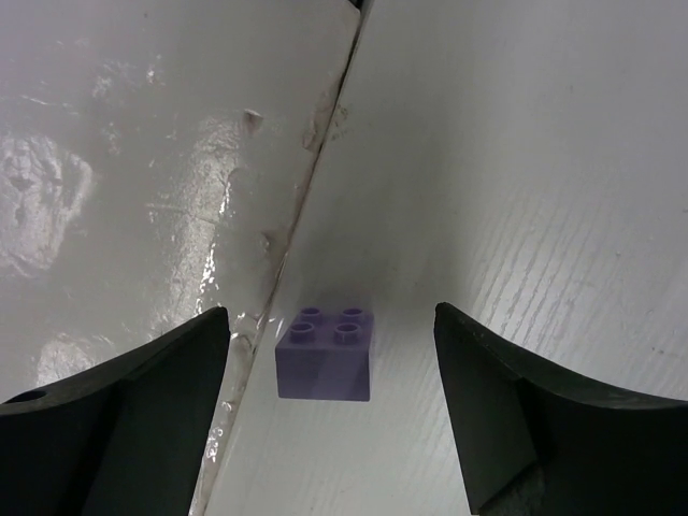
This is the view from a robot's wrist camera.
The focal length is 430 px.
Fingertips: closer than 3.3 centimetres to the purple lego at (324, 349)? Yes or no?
yes

